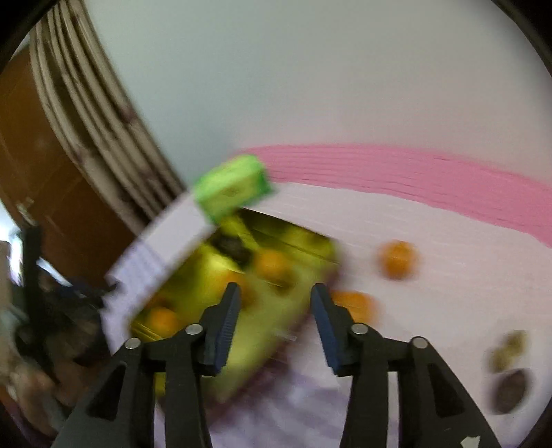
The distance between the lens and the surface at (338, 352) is 6.6 cm.
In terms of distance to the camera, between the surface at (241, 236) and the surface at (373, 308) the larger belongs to the surface at (241, 236).
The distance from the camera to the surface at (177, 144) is 84.3 cm.
